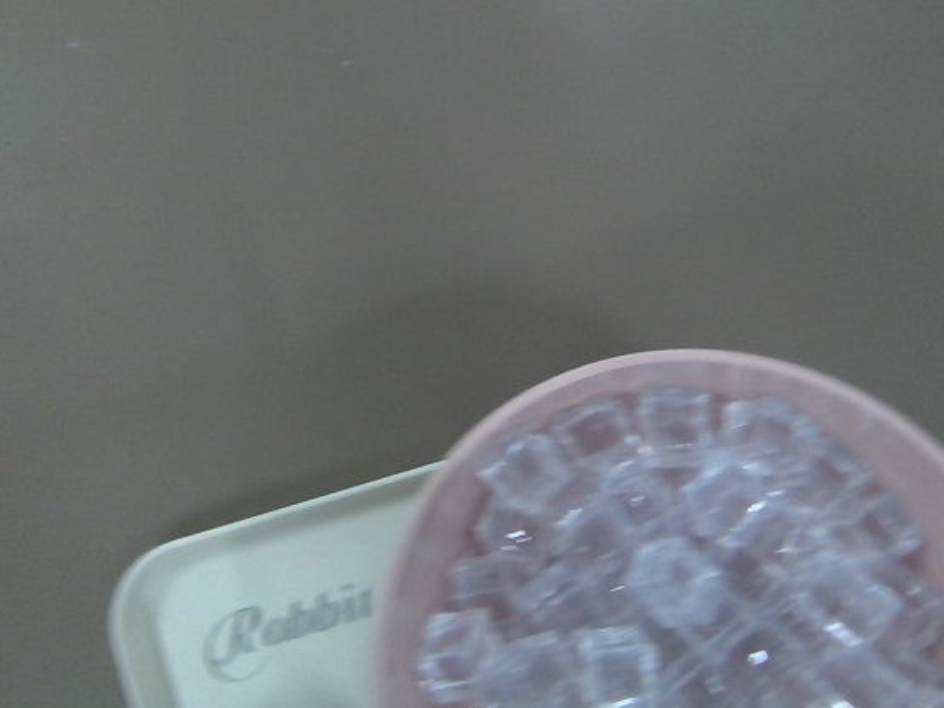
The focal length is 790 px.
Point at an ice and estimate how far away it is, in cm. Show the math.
Pixel: (542, 464)
Opposite edges: (506, 448), (551, 496)
Size in pixels = √((551 - 506)² + (496 - 448)²) = 66 px
Real size ≈ 2.2 cm
Depth = focal length · real size / size in pixels = 790 · 2.2 / 66 = 26.3 cm
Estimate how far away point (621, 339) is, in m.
0.324
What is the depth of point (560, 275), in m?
0.327
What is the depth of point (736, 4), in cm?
33.9
